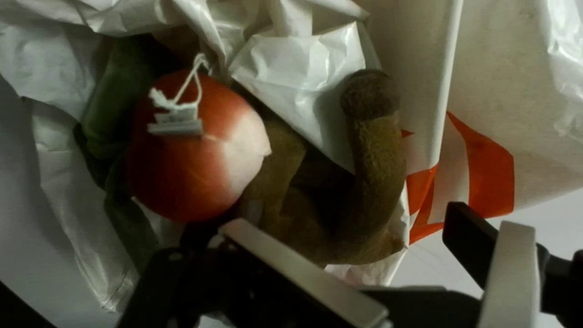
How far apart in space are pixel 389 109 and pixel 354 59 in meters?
0.032

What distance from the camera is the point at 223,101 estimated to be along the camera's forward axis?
159 mm

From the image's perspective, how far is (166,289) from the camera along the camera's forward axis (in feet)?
0.295

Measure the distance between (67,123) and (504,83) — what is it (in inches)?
10.61

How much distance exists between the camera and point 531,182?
0.179 m

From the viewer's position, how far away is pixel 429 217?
0.217 meters

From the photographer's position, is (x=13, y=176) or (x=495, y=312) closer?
(x=495, y=312)

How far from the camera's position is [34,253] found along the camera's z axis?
45.1 cm

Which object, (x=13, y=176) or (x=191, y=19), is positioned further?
(x=13, y=176)

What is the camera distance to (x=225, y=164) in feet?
0.522

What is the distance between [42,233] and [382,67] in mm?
456

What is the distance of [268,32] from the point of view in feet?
0.546

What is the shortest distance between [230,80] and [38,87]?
0.109 m

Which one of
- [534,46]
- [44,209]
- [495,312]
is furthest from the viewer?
[44,209]

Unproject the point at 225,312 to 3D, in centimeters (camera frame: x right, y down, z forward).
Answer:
(-2.3, 5.0, 11.4)

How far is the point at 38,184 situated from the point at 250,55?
1.121ft

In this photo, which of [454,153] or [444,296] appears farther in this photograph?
[454,153]

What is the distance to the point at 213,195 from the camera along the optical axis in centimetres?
16.4

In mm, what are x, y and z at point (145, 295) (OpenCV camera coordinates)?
(-39, 34, 87)

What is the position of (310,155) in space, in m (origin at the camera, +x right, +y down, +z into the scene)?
(0.010, -0.006, 0.195)

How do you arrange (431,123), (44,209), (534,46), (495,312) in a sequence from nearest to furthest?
(495,312)
(534,46)
(431,123)
(44,209)

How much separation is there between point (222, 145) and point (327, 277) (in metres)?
0.088

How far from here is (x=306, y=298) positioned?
8.2cm
